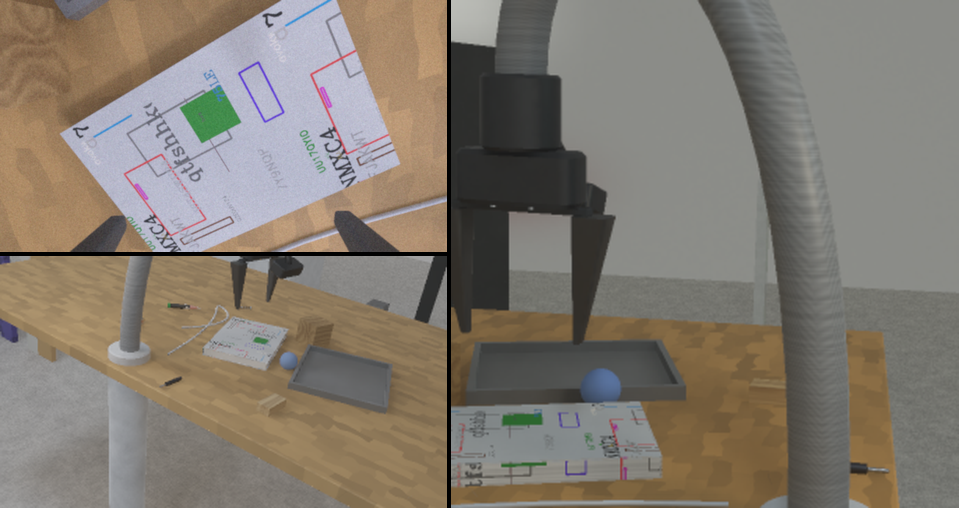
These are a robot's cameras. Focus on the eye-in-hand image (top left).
Can you confirm the jaws are lined up with the book at (x=239, y=131) to within 3.7 cm? Yes or no?
yes

how much further does the gripper need to advance to be level with the book at (x=239, y=131)
Answer in centimeters.
8.2 cm

